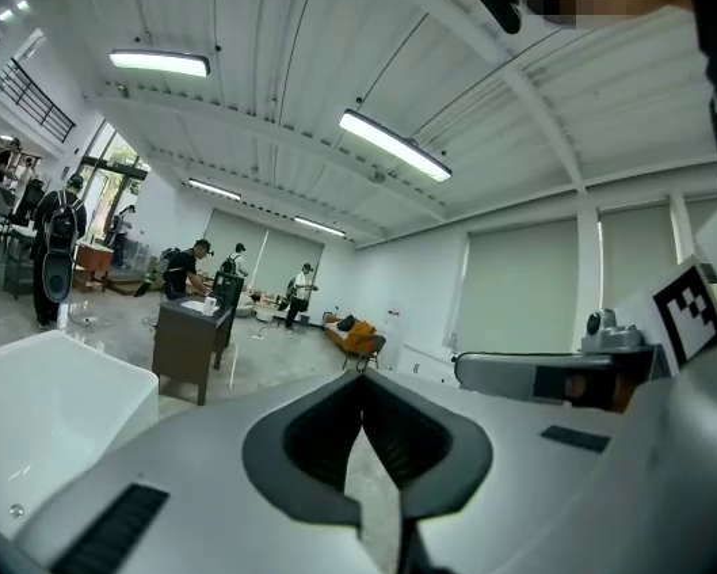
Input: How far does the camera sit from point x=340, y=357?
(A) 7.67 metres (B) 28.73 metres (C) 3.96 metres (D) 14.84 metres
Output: C
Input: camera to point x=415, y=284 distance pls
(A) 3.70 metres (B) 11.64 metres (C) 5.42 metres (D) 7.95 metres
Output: A
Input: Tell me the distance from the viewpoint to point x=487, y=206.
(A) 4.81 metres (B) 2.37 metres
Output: B
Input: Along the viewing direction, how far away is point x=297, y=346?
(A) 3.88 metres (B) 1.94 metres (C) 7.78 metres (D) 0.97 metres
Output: A
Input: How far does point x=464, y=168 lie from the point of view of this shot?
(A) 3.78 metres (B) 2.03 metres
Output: B
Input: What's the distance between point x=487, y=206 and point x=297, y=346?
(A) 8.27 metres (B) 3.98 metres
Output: B
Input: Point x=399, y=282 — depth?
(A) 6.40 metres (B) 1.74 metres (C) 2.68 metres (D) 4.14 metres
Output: D
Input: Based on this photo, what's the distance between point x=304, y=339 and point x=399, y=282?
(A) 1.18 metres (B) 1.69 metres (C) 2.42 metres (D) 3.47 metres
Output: C
